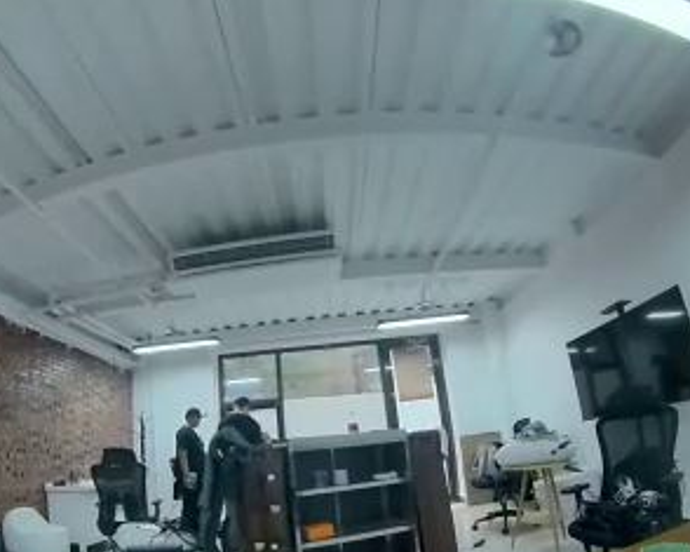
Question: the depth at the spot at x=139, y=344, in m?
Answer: 3.955

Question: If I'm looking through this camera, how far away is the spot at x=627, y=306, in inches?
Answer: 103.5

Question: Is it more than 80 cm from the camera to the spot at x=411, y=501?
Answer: Yes.

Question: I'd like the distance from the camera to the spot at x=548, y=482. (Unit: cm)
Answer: 229.8

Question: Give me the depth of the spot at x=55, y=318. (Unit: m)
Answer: 3.261

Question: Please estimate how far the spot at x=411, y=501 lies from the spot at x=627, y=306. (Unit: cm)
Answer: 244.0

